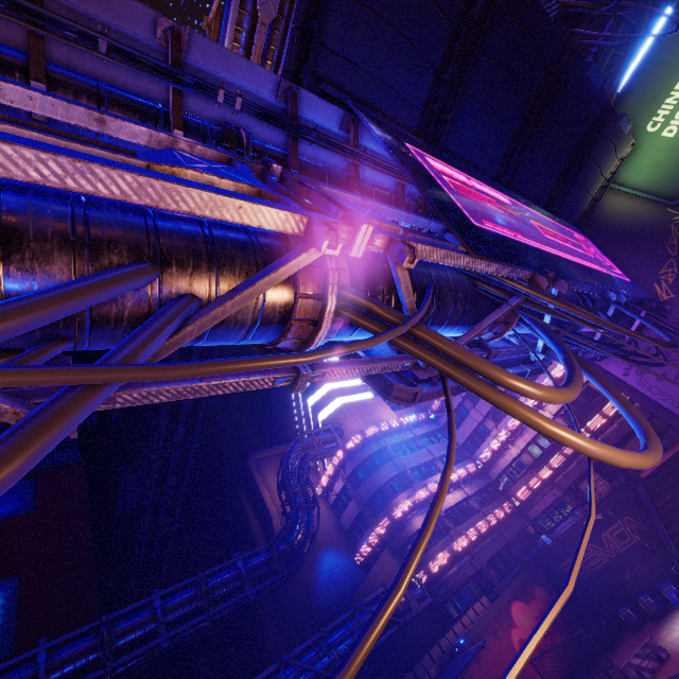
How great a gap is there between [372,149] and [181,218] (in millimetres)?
6204

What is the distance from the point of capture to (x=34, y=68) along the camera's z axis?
3898mm

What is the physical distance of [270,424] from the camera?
63.2 metres

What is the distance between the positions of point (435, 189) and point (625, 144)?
1549 cm

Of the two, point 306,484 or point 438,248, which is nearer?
point 438,248

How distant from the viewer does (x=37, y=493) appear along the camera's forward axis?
99.9ft

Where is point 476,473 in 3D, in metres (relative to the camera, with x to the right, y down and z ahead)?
(14.83, 14.49, 36.66)

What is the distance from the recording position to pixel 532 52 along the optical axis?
30.8 ft

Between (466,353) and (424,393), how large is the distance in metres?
2.82

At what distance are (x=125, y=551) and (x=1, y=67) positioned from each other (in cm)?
5314

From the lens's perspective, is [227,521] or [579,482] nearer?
[579,482]

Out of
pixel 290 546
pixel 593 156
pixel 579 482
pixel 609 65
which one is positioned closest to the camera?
pixel 593 156

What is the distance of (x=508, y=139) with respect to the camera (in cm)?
1092

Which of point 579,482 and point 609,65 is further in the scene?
point 579,482

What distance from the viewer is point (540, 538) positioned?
3047 centimetres

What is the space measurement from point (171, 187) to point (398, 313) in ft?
8.54

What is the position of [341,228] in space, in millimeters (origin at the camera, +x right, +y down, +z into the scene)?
(16, -1084, 3320)

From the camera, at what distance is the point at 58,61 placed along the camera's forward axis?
463 centimetres

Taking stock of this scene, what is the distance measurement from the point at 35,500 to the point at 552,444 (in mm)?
45420

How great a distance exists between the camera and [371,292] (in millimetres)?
4504

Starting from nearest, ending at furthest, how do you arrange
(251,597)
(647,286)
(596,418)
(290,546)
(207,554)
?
(647,286)
(251,597)
(290,546)
(596,418)
(207,554)

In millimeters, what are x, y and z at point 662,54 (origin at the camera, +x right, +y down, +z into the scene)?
(14861, -13104, 15617)

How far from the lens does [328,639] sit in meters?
19.3
